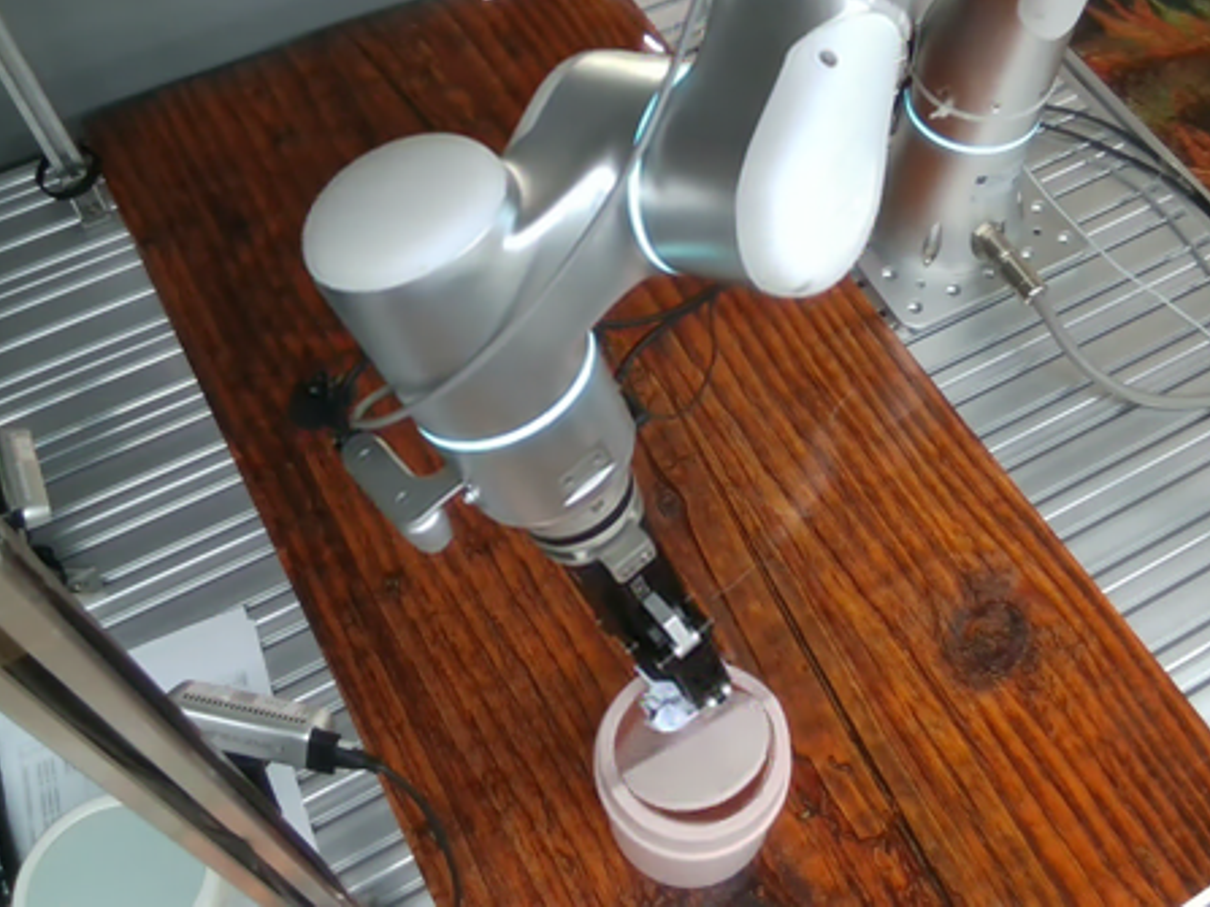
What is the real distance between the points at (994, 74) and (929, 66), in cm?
6.2
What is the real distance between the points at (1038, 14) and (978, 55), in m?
0.064
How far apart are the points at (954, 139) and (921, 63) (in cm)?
7.3
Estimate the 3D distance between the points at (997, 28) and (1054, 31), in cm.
4.8
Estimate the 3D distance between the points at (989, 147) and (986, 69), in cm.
9.3
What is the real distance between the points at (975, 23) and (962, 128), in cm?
11.0
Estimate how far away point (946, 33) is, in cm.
103.4
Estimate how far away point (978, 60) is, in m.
1.026
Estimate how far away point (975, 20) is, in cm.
100.1
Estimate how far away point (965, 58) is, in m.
1.031
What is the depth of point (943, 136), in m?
1.109
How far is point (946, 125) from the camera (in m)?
1.097
